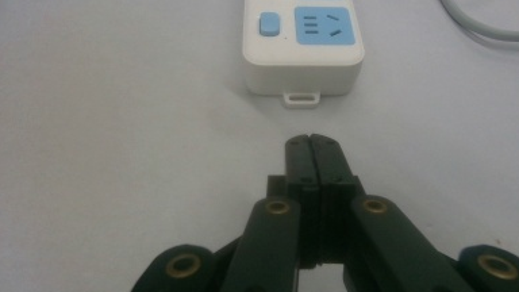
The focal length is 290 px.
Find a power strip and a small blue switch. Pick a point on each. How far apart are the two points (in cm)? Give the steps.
Power strip: at (302, 45), depth: about 17.0 cm
Small blue switch: at (268, 16), depth: about 17.8 cm
Offset across the image: about 2.8 cm
Depth offset = 17.8 - 17.0 = 0.8 cm
Distance = sqrt(offset across the image^2 + depth offset^2) = sqrt(2.8^2 + 0.8^2) = 2.9 cm
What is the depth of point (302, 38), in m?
0.173
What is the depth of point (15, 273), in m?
0.132
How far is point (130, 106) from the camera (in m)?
0.179
